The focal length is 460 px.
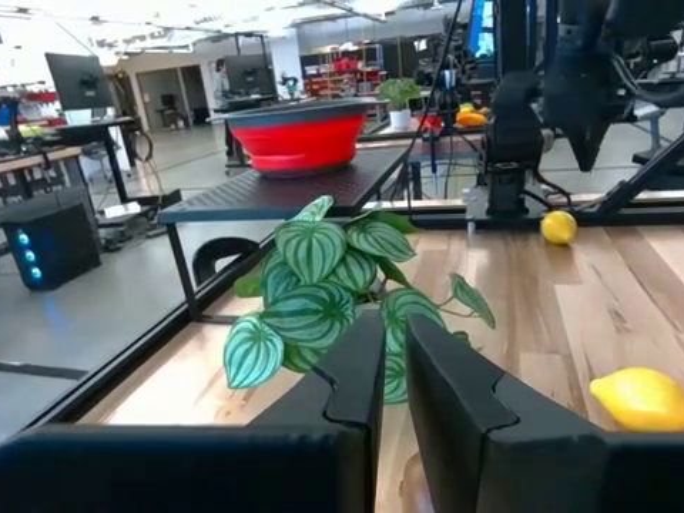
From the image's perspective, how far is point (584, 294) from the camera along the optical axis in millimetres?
525

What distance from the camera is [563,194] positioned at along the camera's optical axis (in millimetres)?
785

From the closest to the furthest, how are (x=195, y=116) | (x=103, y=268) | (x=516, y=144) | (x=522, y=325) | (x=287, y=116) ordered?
(x=522, y=325) < (x=287, y=116) < (x=516, y=144) < (x=103, y=268) < (x=195, y=116)

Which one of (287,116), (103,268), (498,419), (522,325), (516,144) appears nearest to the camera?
(498,419)

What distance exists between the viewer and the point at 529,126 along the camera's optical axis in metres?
0.650

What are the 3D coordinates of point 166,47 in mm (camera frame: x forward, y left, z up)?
(4233, 1605, 1906)

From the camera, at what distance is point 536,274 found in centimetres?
59.2

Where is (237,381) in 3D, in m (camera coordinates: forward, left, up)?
(0.380, 0.086, -0.102)

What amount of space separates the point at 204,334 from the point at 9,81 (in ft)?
14.275

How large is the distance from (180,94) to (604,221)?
15.221ft

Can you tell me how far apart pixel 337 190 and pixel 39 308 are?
323.4cm

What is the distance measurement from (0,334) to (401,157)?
299.7 centimetres

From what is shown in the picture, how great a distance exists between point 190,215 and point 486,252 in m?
0.422

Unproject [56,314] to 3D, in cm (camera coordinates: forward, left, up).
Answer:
(291.4, 179.4, -36.3)

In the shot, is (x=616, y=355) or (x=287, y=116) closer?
(x=616, y=355)

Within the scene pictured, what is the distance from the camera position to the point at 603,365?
383 mm

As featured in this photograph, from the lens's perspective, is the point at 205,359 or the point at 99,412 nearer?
the point at 99,412

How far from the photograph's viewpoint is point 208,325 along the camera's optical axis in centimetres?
56.7

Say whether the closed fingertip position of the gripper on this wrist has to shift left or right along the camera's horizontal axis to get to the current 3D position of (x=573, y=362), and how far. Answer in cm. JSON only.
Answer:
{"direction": "right", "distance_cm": 18.9}

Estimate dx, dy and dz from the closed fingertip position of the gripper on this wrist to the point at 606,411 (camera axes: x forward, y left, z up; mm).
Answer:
(223, -182, -94)

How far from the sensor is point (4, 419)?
1.954 metres

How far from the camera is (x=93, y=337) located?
256.4cm

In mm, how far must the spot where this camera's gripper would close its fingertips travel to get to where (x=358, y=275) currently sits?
285

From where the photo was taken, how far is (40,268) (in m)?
3.295

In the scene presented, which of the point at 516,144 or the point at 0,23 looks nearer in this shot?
the point at 516,144

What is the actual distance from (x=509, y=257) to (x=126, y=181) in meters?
4.324

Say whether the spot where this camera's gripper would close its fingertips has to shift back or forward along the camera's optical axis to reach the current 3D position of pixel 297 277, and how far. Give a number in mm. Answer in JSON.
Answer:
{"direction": "forward", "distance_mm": 297}
